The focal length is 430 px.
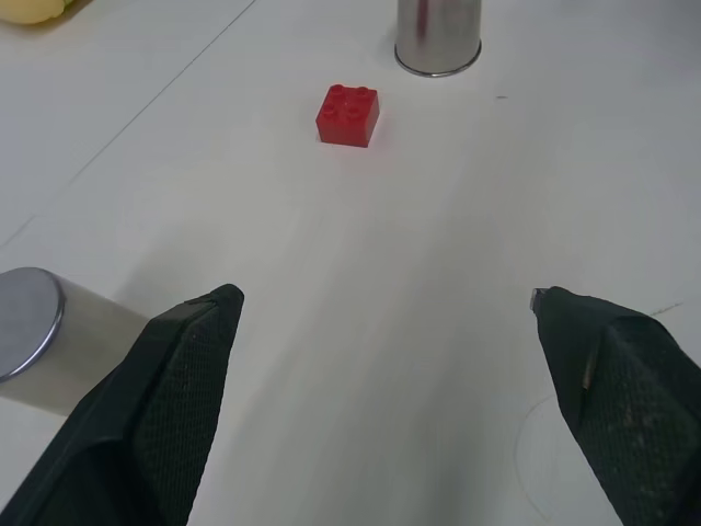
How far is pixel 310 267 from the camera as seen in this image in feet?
0.769

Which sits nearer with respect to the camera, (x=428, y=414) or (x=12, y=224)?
(x=428, y=414)

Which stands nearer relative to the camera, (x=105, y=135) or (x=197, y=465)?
(x=197, y=465)

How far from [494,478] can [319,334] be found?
0.327 feet

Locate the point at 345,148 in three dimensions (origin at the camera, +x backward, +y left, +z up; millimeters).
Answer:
(-269, 3, 72)

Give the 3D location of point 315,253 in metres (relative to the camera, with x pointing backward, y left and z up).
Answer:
(-0.238, 0.019, 0.006)

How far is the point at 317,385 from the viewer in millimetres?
204

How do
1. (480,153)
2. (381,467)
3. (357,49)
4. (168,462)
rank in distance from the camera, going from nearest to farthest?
(168,462)
(381,467)
(480,153)
(357,49)

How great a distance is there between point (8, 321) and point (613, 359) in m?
0.172

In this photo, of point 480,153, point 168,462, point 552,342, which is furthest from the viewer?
point 480,153

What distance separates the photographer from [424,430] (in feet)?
0.610

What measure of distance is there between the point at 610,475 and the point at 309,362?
6.04 inches

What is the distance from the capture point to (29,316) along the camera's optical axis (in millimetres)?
141

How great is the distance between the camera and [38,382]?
14.0 centimetres

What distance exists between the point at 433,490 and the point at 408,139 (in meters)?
0.192

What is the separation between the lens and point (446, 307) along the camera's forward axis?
21.1 centimetres

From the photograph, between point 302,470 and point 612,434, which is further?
point 302,470

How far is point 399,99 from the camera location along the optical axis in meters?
0.283

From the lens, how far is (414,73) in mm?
292

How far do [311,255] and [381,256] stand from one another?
3.8 centimetres

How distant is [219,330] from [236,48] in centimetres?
31.5

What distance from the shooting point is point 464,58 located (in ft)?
0.941

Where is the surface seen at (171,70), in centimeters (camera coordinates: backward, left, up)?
(-33.6, 14.1, 15.3)
